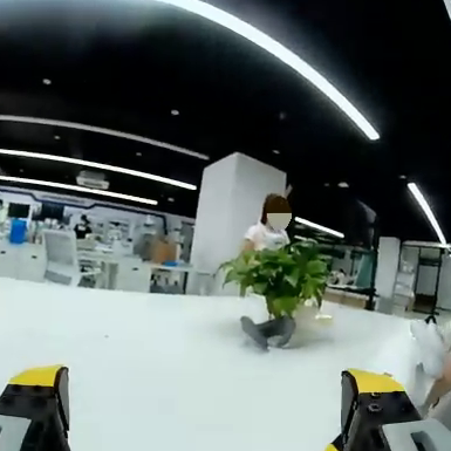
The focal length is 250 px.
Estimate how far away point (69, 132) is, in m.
3.018
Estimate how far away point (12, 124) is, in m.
2.516
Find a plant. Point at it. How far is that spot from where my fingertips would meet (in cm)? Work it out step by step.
Where the fingertips would meet: pixel (204, 344), depth ≈ 12.4 cm
Plant: pixel (291, 274), depth ≈ 69.7 cm
Forward = object depth - fingertip depth = 69.7 - 12.4 = 57.3 cm
Right of the fingertips ≈ 24.3 cm
Down from the fingertips ≈ 2.6 cm
Distance = √(forward² + right² + down²) = √(57.3² + 24.3² + 2.6²) = 62.3 cm
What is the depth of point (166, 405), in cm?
33.0
